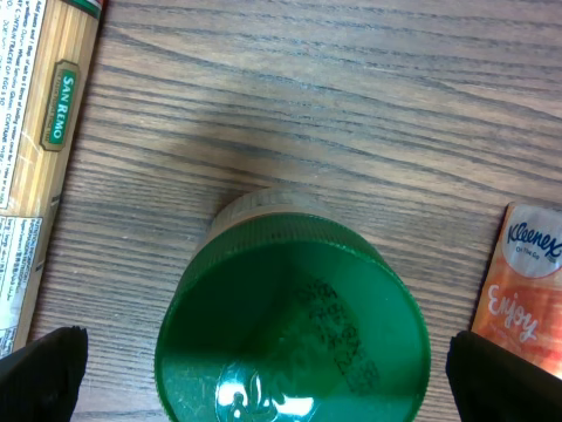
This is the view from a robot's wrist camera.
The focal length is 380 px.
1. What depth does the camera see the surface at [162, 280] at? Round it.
Approximately 17 cm.
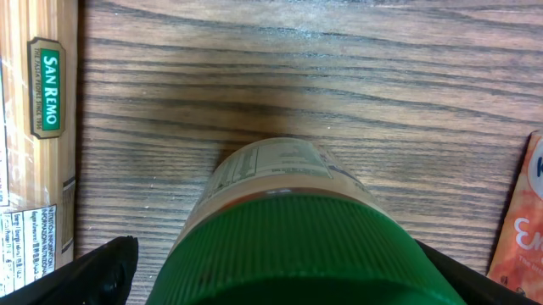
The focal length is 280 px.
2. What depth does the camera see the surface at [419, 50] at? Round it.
Approximately 11 cm.
